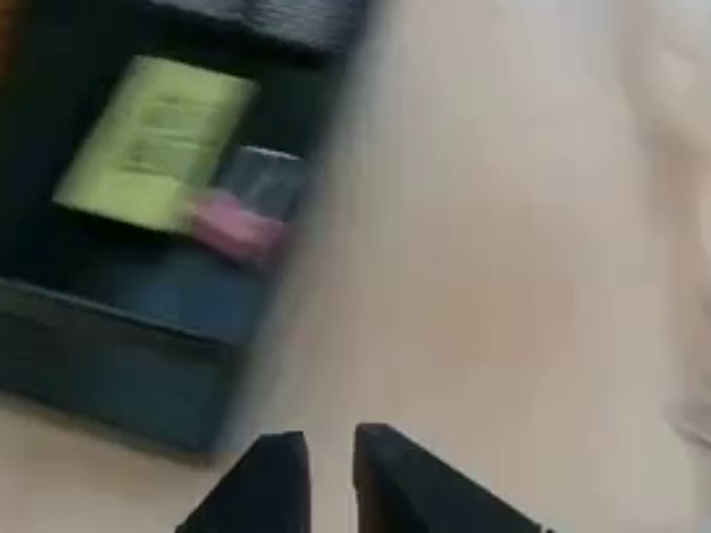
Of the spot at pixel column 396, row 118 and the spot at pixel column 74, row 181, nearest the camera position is the spot at pixel column 74, row 181.
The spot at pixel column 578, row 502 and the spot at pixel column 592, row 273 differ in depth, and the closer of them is the spot at pixel column 578, row 502.
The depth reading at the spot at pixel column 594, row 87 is 21.9 centimeters.
